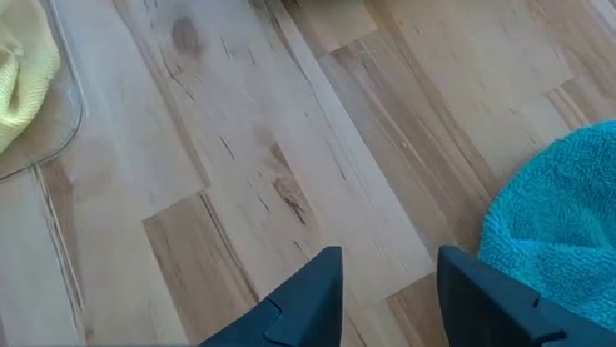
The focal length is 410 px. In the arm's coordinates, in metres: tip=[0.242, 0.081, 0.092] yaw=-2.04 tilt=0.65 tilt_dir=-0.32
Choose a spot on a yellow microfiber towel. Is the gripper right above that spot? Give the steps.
Yellow microfiber towel: at (3, 48)
Going straight down, the gripper lands at: (399, 286)
Offset right in the picture ≈ -0.228 m
Offset up in the picture ≈ 0.134 m
Picture right, in the arm's axes = (cos(yaw), sin(yaw)) = (cos(-2.04), sin(-2.04)) = (-0.452, -0.892)
Picture up, in the arm's axes = (-sin(yaw), cos(yaw)) = (0.892, -0.452)
Move = offset right × picture right + offset up × picture up = -0.228 × (-0.452, -0.892) + 0.134 × (0.892, -0.452) = (0.223, 0.143) m
Target = tip + move = (0.242, 0.081) + (0.223, 0.143) = (0.465, 0.224) m
Distance to move = √(0.223² + 0.143²) = 0.265 m
Lined up (within 0.02 m)? 0.265 ≥ 0.02, so no
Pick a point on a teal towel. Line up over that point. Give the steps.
Teal towel: at (587, 223)
Going straight down, the gripper lands at: (399, 286)
Offset right in the picture ≈ 0.096 m
Offset up in the picture ≈ 0.031 m
Picture right, in the arm's axes = (cos(yaw), sin(yaw)) = (cos(-2.04), sin(-2.04)) = (-0.452, -0.892)
Picture up, in the arm's axes = (-sin(yaw), cos(yaw)) = (0.892, -0.452)
Move = offset right × picture right + offset up × picture up = 0.096 × (-0.452, -0.892) + 0.031 × (0.892, -0.452) = (-0.016, -0.100) m
Target = tip + move = (0.242, 0.081) + (-0.016, -0.100) = (0.226, -0.019) m
Distance to move = √((-0.016)² + (-0.100)²) = 0.101 m
Already lined up (within 0.02 m)? 0.101 ≥ 0.02, so no
